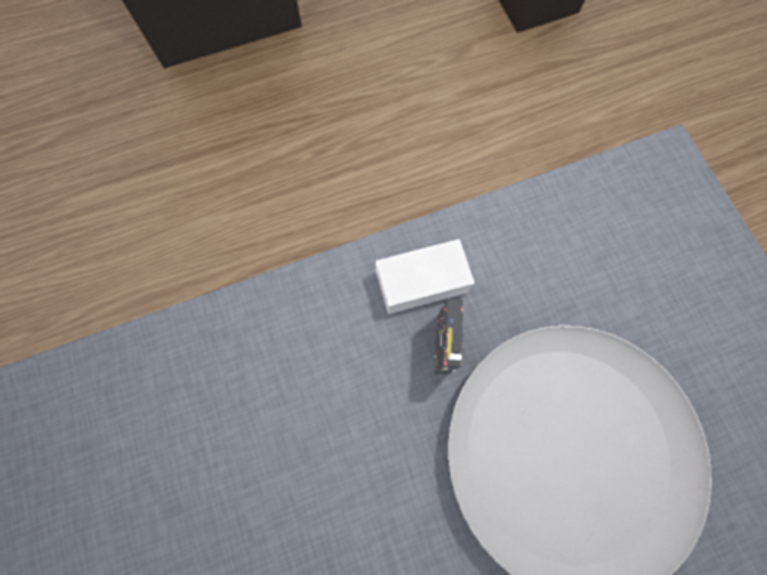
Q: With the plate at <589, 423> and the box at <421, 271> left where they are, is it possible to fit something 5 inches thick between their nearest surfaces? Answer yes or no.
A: no
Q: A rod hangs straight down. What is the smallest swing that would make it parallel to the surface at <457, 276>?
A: roughly 90 degrees
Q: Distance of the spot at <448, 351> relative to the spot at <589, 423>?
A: roughly 8 inches
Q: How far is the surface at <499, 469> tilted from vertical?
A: roughly 90 degrees
